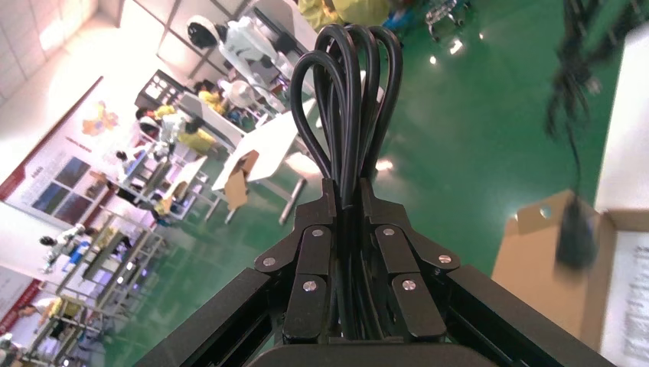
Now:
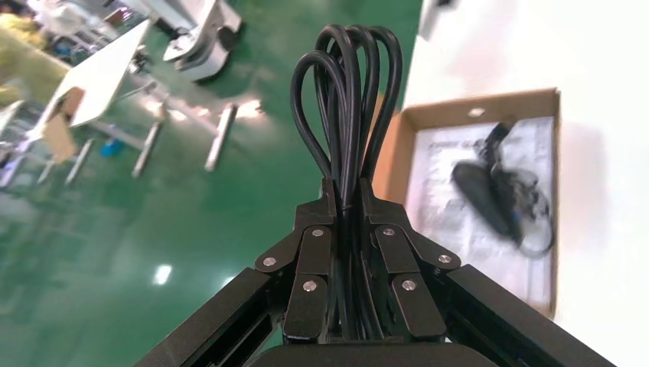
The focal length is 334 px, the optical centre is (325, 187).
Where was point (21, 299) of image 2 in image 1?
[177, 314]
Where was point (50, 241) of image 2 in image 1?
[204, 269]
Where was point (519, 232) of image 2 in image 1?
out of view
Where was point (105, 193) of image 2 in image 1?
[251, 235]
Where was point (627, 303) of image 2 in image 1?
out of view
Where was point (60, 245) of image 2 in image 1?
[211, 274]
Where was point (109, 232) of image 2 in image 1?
hidden
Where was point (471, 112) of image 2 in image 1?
out of view
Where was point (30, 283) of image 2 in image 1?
[185, 302]
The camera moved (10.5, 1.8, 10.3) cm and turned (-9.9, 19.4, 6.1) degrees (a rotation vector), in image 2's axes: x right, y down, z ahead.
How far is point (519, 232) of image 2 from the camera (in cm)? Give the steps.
Same point in image 1: out of view, so can't triangulate
Depth by eye ≈ 36.7 cm
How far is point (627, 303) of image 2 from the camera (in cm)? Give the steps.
Same point in image 1: out of view, so can't triangulate
Depth by eye ≈ 30.3 cm
